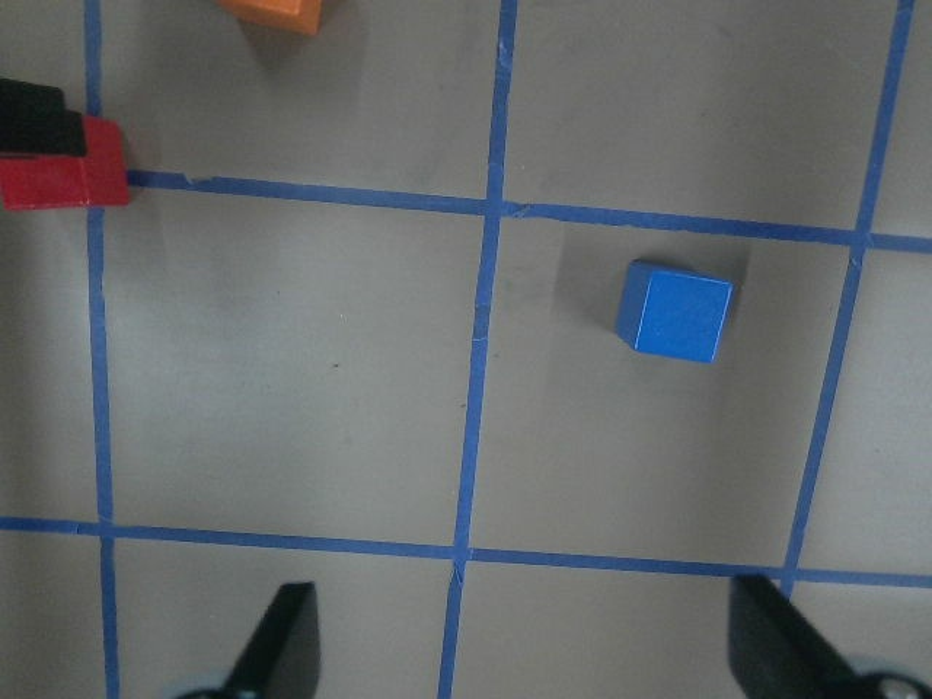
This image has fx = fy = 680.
the red block offset from gripper (L/R): 23.6 cm to the left
approach-axis distance from the gripper tips to the red block: 21.9 cm
required vertical TCP shift to the red block, wrist frame: 12.5 cm up
